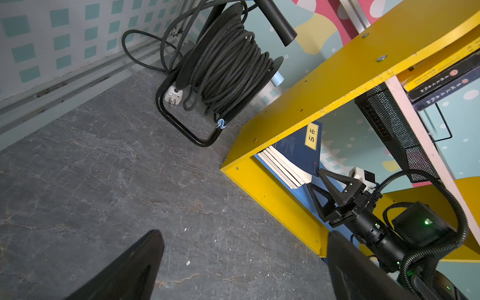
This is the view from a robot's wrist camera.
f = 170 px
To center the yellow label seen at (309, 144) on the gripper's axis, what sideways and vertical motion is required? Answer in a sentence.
Move the gripper 6.7 inches to the right and 4.0 inches down.
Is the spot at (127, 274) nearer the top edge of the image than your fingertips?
No.
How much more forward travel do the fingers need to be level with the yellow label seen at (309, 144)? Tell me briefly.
It's 12.6 inches.
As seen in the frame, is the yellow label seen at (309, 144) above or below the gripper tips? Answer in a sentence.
The yellow label seen at (309, 144) appears above the gripper tips in the frame.
